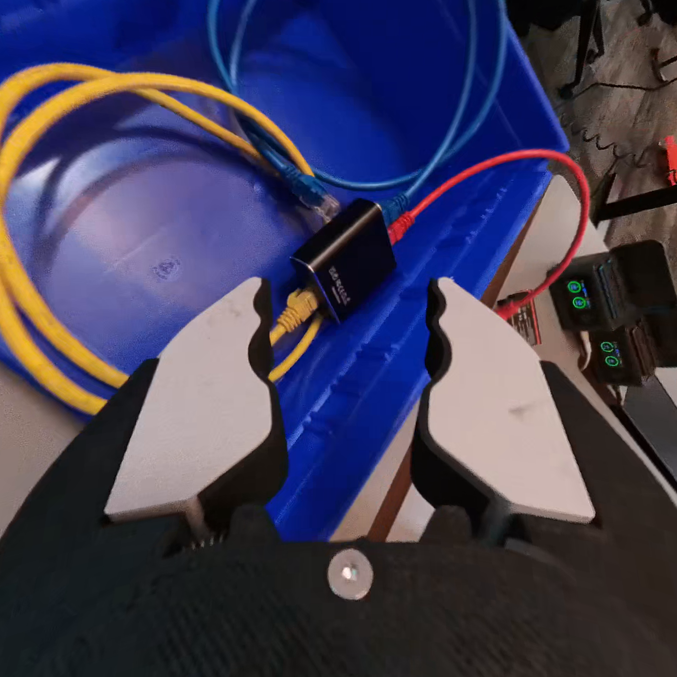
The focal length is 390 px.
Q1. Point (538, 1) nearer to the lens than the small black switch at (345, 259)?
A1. no

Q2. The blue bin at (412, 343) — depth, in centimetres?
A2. 18.9

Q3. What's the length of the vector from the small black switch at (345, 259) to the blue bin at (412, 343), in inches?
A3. 2.4

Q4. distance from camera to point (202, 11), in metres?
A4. 0.200

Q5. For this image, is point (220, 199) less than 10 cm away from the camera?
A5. no

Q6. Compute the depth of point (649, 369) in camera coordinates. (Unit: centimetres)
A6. 41.7

